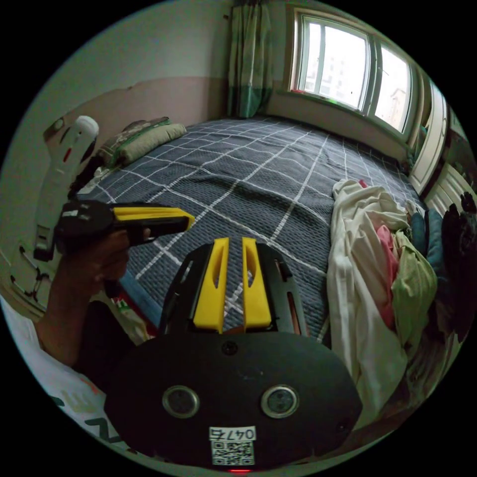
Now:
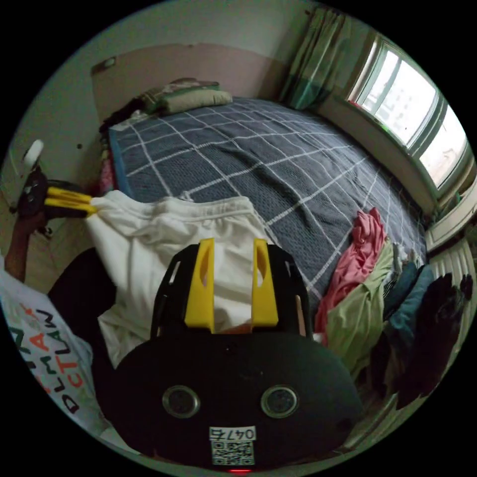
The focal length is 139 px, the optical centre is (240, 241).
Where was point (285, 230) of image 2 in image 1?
[292, 238]
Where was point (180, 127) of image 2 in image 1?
[145, 172]
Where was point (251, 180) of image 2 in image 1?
[235, 201]
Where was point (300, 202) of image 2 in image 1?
[293, 204]
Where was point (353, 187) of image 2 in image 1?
[330, 169]
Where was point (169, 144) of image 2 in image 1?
[139, 192]
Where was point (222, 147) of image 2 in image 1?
[194, 178]
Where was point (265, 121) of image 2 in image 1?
[224, 140]
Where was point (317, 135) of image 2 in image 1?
[276, 135]
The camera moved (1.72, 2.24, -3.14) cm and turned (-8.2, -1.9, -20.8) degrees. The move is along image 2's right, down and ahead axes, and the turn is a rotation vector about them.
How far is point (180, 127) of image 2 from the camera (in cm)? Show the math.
Match in image 1: (145, 172)
Lens distortion: too large to triangulate
Depth ≈ 45.9 cm
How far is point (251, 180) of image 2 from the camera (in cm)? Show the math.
Match in image 1: (235, 201)
Lens distortion: small
Without the rotation = (235, 201) rotated by (8.2, 1.9, 20.8) degrees = (258, 181)
Parallax in x = 258 - 251 = 7 px, too small to triangulate
Depth ≈ 38.2 cm
